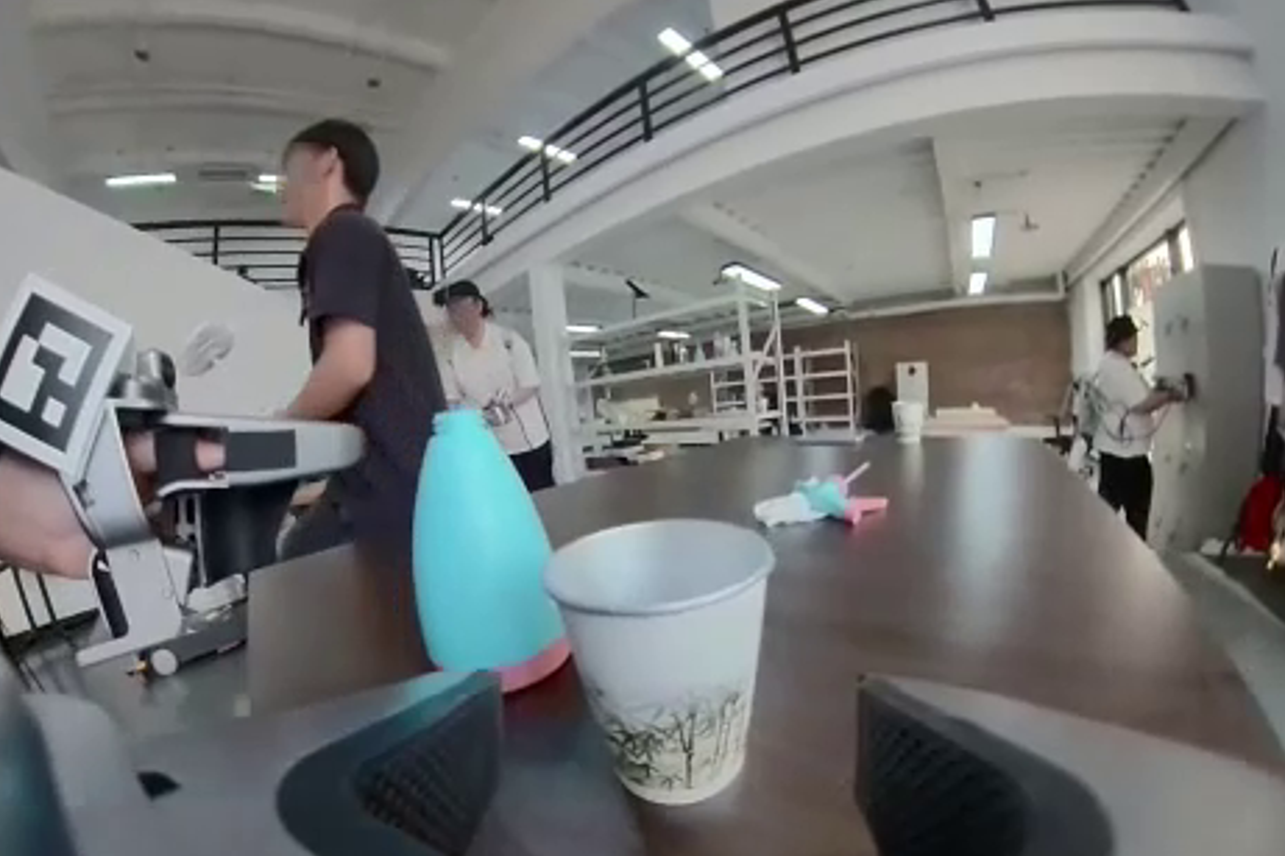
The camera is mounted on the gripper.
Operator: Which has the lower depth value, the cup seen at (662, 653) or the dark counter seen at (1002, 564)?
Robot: cup
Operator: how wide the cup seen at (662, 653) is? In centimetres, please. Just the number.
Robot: 5.7
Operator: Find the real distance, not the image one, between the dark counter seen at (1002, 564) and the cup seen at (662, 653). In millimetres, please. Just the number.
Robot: 302
